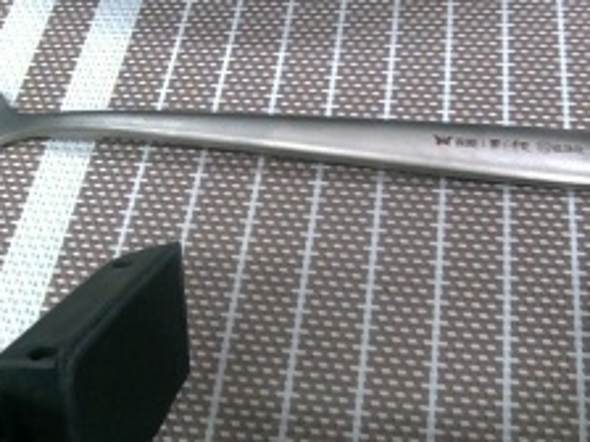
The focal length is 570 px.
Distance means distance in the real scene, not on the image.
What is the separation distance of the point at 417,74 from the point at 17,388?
0.100 m

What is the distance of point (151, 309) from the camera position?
0.080 meters

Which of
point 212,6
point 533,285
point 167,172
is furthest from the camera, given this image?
point 212,6

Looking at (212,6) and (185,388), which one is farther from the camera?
(212,6)

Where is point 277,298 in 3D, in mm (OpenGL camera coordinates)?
(-3, -15, -109)

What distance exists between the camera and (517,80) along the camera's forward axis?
124mm

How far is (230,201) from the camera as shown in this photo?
0.395 feet

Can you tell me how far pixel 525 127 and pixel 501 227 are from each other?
2.3 cm

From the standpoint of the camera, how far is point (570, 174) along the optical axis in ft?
0.359

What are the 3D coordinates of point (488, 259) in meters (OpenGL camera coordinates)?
(0.037, -0.007, -0.107)

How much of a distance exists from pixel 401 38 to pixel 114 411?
0.102 meters

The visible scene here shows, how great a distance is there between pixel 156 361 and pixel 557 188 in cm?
8.2

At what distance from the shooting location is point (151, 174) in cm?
12.6

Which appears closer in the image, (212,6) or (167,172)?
(167,172)

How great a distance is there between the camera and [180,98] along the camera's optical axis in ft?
0.439

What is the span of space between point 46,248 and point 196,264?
32 mm

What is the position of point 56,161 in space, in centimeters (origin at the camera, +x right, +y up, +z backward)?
(-5.1, 1.3, -13.1)

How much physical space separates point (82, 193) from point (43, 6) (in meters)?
0.058

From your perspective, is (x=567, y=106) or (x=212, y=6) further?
(x=212, y=6)

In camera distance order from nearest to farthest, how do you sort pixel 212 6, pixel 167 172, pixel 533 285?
1. pixel 533 285
2. pixel 167 172
3. pixel 212 6

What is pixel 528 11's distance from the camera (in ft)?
0.433

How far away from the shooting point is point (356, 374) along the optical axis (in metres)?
0.101

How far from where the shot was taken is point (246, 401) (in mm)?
102
